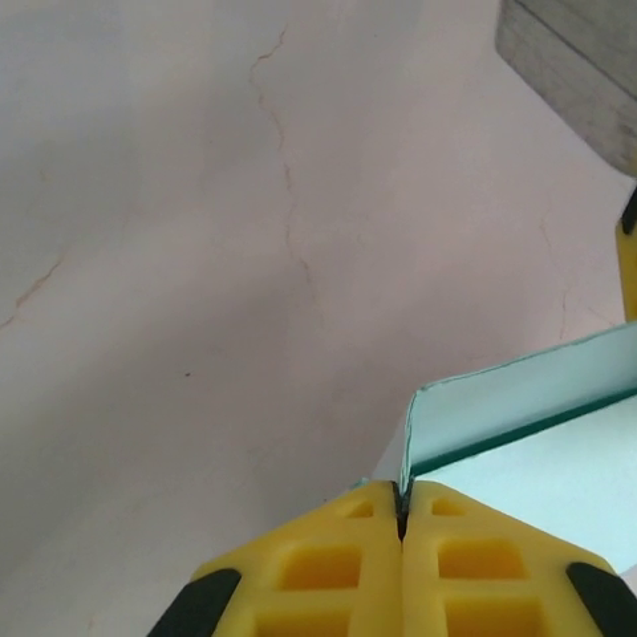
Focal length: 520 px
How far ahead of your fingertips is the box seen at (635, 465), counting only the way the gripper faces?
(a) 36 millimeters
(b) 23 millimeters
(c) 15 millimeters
a
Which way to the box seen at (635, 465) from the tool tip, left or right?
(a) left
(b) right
b
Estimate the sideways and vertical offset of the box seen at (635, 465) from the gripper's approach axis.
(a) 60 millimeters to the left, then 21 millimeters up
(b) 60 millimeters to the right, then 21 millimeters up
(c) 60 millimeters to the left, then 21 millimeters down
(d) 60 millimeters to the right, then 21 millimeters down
d
